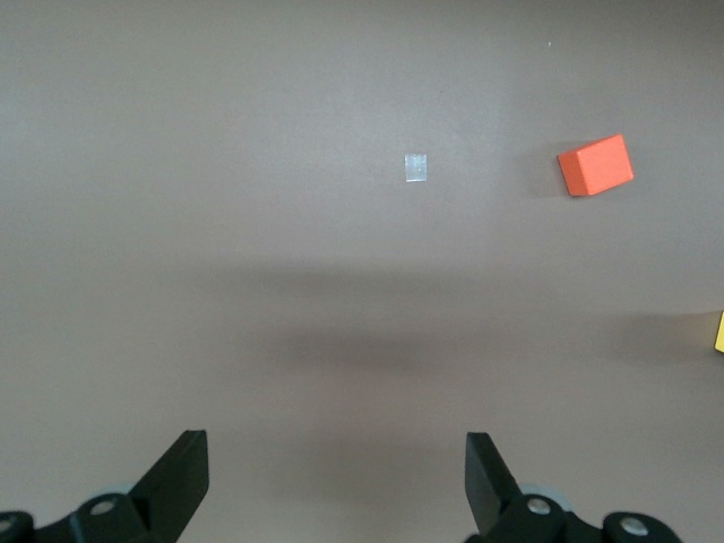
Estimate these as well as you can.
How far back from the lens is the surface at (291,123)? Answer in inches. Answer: Around 19.4 inches
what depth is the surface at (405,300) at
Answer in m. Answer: Around 0.529 metres
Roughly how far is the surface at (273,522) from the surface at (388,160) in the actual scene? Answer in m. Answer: Around 0.497 metres
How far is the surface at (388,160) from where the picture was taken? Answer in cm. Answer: Around 49.9 centimetres
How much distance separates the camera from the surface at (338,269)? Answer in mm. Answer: Around 523 millimetres
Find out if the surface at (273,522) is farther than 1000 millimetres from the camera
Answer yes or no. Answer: No
